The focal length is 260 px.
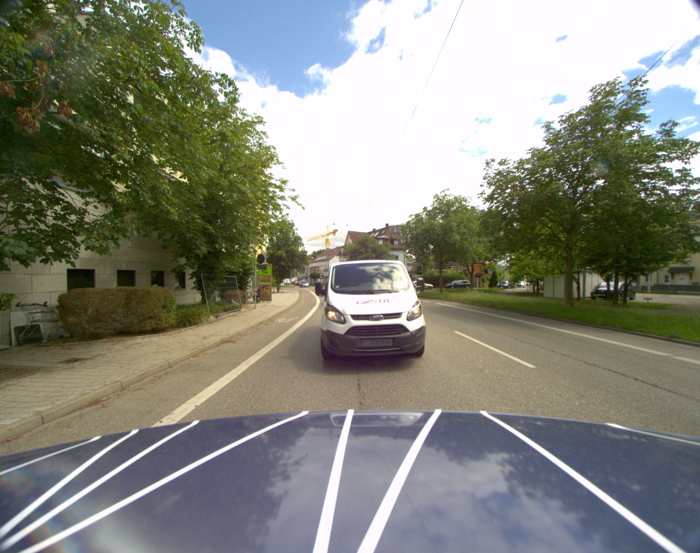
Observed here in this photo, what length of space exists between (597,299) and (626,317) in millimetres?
13114

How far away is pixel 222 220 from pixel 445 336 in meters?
10.1

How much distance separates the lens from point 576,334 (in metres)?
7.83

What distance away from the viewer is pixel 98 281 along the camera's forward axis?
8.63m

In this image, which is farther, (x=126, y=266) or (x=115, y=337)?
(x=126, y=266)

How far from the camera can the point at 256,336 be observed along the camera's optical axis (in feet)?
27.7

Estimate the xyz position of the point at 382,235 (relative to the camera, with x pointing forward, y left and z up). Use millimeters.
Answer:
(53386, -6719, 8404)

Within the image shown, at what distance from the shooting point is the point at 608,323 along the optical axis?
8315mm

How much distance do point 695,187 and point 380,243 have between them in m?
35.4

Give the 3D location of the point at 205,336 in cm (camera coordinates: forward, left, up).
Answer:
(839, 467, -195)

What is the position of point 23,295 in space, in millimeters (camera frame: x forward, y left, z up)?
(6780, 8483, -496)

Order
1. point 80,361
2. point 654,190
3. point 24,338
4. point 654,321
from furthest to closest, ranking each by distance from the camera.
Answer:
1. point 654,190
2. point 654,321
3. point 24,338
4. point 80,361

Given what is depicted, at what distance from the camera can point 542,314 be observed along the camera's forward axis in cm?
1064

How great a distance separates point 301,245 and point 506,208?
1089 inches

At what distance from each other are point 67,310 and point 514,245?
1871cm

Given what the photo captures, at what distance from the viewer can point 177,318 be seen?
30.5 ft

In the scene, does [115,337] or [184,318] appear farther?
[184,318]

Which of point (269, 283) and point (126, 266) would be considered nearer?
point (126, 266)

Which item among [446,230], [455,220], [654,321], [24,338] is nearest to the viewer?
[24,338]

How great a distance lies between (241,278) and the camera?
16288mm

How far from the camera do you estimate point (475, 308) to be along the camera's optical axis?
14.3m

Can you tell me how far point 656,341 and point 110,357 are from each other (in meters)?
13.7

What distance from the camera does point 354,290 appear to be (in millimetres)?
6361
